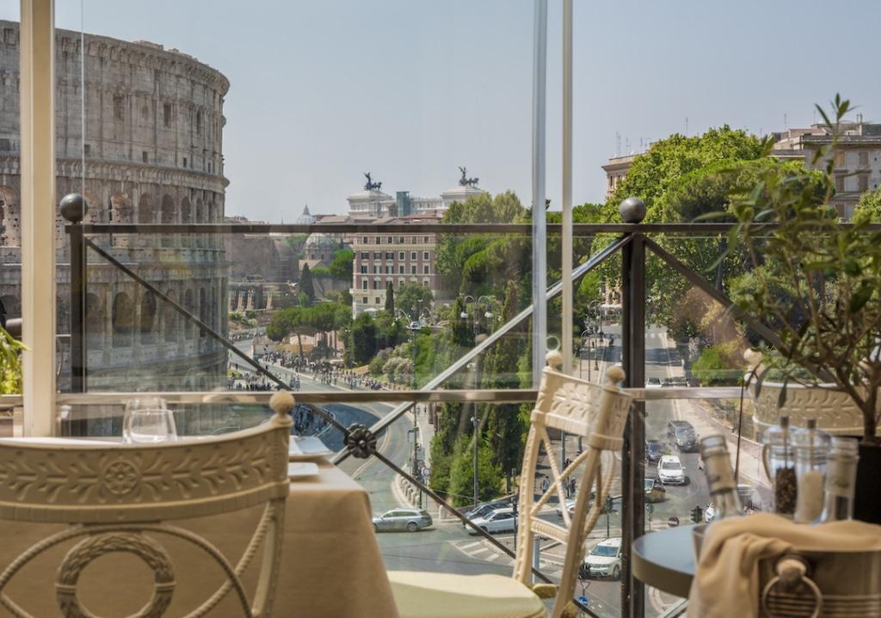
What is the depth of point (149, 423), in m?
2.240
